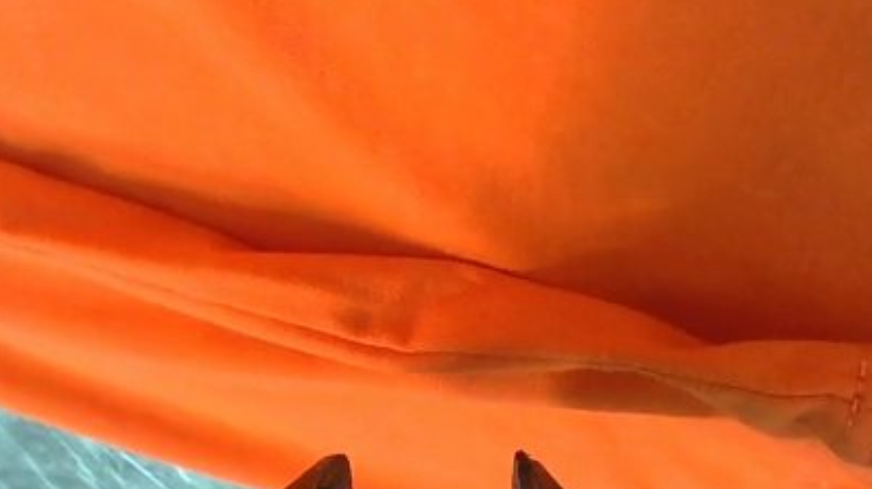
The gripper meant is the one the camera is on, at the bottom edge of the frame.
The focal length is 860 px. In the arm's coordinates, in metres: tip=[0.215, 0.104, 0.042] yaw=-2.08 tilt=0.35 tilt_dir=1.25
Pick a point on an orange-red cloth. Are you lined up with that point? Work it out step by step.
Orange-red cloth: at (700, 177)
Going straight down, the gripper lands at: (486, 343)
Error right in the picture ≈ 0.030 m
Error up in the picture ≈ 0.050 m
Picture right, in the arm's axes = (cos(yaw), sin(yaw)) = (cos(-2.08), sin(-2.08)) = (-0.487, -0.873)
Picture up, in the arm's axes = (-sin(yaw), cos(yaw)) = (0.873, -0.487)
Move = error right × picture right + error up × picture up = 0.030 × (-0.487, -0.873) + 0.050 × (0.873, -0.487) = (0.029, -0.051) m
New position = tip + move = (0.215, 0.104) + (0.029, -0.051) = (0.244, 0.053) m
Length of the move = √(0.029² + (-0.051)²) = 0.059 m
Lined up (within 0.02 m)? 0.059 ≥ 0.02, so no
